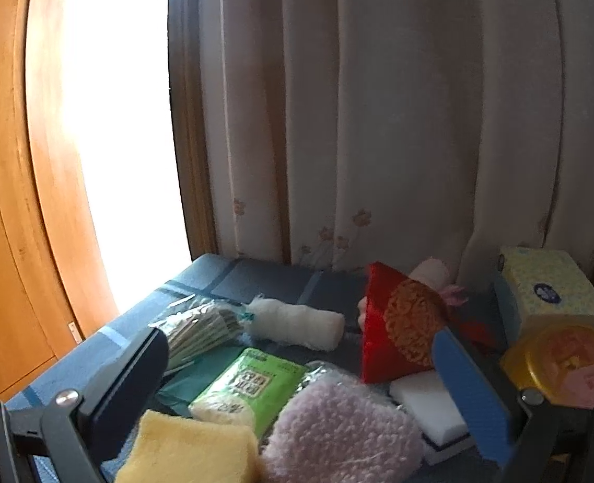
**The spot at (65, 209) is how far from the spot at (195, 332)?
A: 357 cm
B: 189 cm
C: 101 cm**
C: 101 cm

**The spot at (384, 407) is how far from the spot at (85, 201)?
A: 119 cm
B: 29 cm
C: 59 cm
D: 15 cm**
A: 119 cm

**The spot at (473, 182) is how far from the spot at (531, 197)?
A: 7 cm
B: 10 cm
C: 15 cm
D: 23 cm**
A: 7 cm

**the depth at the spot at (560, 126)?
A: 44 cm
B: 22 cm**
B: 22 cm

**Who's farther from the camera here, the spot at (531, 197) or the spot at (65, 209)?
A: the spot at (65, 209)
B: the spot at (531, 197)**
A: the spot at (65, 209)

